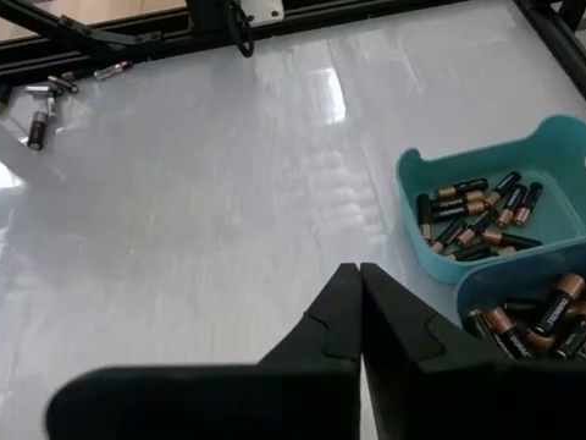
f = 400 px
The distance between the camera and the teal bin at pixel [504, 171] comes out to 32.6cm.
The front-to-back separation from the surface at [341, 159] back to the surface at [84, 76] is 13.1cm.
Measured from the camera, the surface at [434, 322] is 7.0cm away.
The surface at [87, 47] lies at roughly 48.2cm from the camera.
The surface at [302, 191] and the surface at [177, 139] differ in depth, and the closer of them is the surface at [302, 191].
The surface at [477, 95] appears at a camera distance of 38.9cm.
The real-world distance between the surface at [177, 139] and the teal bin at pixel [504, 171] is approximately 32.1cm.
